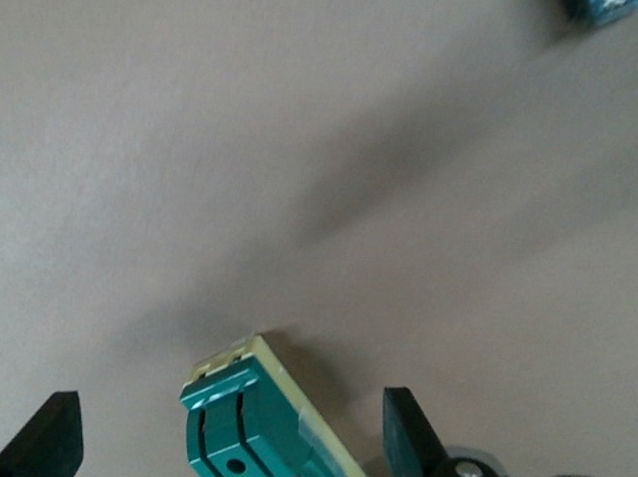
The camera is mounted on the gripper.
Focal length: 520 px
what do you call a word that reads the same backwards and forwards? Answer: a palindrome
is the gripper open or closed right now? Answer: it's open
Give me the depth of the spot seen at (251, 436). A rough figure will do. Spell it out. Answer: Twenty-one centimetres.
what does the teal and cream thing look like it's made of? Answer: hard plastic
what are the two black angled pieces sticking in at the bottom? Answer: gripper fingers
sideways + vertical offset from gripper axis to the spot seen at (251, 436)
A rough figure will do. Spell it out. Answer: Right zero centimetres and down four centimetres.
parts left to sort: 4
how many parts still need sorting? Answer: there are 4 parts left to sort.
